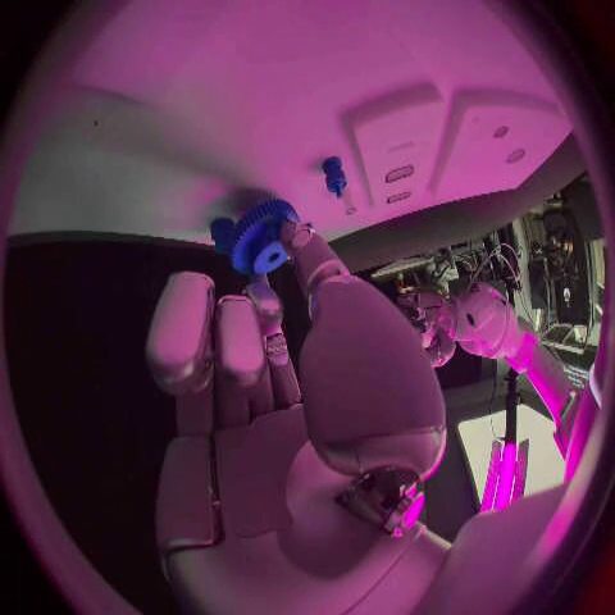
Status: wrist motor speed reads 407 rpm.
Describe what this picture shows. A robot hand grips a blue gear near a pale surface under pinkish light, with another robotic hand and arm in the background.
For the spot at 272,187 and the spot at 251,144, how much farther from the camera is the first? Answer in millimetres. No need to be exact. Spell it out. Forty-one millimetres.
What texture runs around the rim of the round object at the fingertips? Ridged gear teeth
How far away does the small upright blue peg seen at 335,174 sit from the point where this was shot? Answer in millimetres. No need to be exact. Spell it out. One hundred millimetres.
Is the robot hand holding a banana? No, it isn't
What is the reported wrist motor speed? 407 rpm
